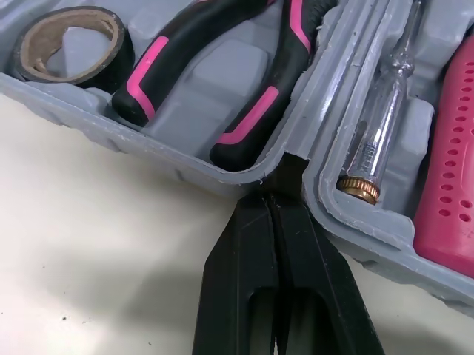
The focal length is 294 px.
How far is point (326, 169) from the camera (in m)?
0.085
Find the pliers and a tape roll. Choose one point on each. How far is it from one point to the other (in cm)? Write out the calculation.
Pliers: at (255, 118), depth ≈ 9.4 cm
Tape roll: at (71, 44), depth ≈ 11.3 cm
Offset across the image ≈ 7.8 cm
Depth offset = 11.3 − 9.4 = 1.9 cm
Total distance = √(offset across the image² + depth offset²) = √(7.8² + 1.9²) = 8.0 cm
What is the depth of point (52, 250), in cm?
9.2
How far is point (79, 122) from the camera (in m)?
0.095
